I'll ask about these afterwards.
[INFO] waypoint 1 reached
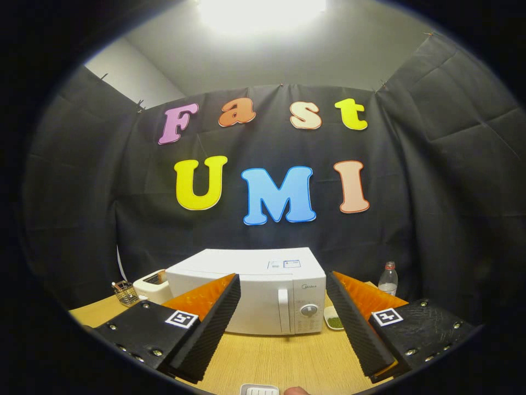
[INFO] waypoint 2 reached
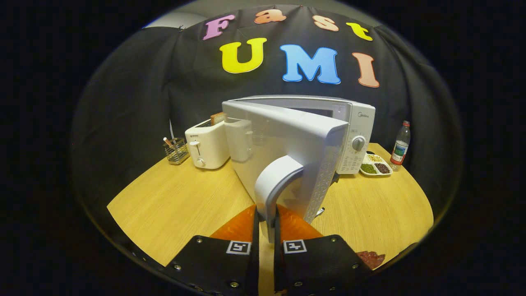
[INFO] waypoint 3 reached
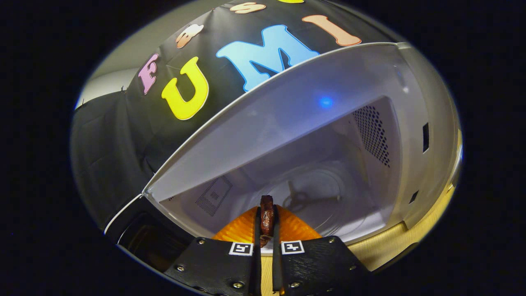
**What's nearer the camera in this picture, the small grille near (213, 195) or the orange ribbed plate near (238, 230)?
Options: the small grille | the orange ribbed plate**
the orange ribbed plate

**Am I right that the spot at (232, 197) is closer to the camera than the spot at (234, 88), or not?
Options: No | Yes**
Yes

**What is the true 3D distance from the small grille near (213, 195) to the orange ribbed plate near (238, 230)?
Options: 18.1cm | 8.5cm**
18.1cm

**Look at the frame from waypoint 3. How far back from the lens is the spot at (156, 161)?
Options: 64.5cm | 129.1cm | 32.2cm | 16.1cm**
64.5cm

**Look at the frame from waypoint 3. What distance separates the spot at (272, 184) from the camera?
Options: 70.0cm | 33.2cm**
33.2cm

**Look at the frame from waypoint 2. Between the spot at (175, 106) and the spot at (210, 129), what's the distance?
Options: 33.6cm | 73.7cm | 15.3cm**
73.7cm

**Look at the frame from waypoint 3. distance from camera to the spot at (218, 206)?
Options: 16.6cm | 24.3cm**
24.3cm

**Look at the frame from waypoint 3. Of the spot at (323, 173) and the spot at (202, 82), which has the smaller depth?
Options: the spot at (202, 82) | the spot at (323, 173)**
the spot at (323, 173)

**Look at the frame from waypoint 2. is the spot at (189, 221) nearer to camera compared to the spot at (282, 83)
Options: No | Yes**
Yes

